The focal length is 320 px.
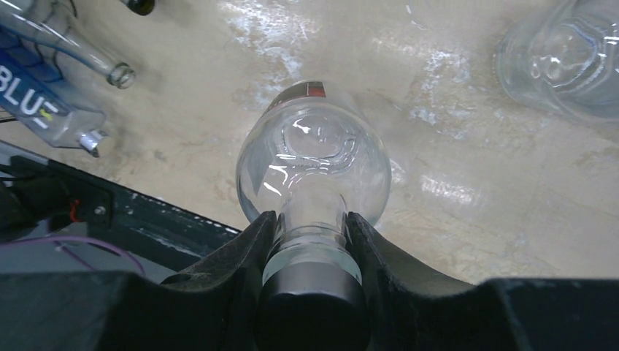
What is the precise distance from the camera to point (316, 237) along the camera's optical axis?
103 mm

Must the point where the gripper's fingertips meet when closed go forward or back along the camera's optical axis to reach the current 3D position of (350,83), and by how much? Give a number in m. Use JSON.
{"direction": "forward", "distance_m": 0.214}

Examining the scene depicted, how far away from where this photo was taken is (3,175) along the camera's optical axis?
517 millimetres

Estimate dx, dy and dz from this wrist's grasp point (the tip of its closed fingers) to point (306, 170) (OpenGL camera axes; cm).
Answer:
(-0.3, 3.1, -0.6)

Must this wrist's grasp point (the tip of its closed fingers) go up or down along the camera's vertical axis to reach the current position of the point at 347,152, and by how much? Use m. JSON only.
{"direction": "up", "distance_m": 0.040}

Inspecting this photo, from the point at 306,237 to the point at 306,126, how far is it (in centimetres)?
7.4

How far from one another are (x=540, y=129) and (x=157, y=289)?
1.278 feet

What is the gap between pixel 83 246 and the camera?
1.797ft

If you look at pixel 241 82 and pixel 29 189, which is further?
pixel 29 189

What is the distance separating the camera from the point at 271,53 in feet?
1.23

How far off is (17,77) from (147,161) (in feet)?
0.57

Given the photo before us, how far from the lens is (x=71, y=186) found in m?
0.51

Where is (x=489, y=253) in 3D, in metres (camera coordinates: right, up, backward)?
(0.211, -0.089, -0.382)

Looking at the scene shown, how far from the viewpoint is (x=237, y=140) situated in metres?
0.42

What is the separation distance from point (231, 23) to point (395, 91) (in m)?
0.21

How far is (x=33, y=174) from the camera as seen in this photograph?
1.661 ft

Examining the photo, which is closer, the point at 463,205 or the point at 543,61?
the point at 543,61

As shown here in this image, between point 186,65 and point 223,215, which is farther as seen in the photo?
point 223,215

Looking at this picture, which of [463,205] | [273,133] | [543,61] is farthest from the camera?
[463,205]

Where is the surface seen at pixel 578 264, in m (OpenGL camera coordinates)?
(0.303, -0.097, -0.360)

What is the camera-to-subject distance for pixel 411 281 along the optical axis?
0.269ft

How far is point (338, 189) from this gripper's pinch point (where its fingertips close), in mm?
26

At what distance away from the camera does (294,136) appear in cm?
16.0

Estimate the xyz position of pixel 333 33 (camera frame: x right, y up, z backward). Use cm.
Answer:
(2.1, 16.2, -35.0)

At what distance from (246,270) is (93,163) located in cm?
52.0

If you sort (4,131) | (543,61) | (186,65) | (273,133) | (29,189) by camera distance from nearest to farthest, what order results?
1. (273,133)
2. (543,61)
3. (186,65)
4. (29,189)
5. (4,131)

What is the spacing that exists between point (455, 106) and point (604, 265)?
247mm
